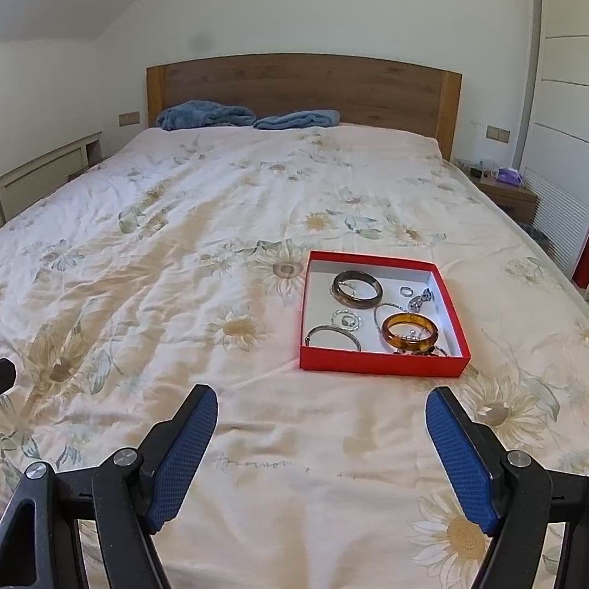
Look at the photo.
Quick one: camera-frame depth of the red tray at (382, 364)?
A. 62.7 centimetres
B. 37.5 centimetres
B
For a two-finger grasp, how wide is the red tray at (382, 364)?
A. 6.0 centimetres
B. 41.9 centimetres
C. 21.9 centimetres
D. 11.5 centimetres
C
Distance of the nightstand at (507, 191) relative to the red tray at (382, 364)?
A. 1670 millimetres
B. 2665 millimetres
A
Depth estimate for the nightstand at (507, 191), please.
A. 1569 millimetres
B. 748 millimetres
A
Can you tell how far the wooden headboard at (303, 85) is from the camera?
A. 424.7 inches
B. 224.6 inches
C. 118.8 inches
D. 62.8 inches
D
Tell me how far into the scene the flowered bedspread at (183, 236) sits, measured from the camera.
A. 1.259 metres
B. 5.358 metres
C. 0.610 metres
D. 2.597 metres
C
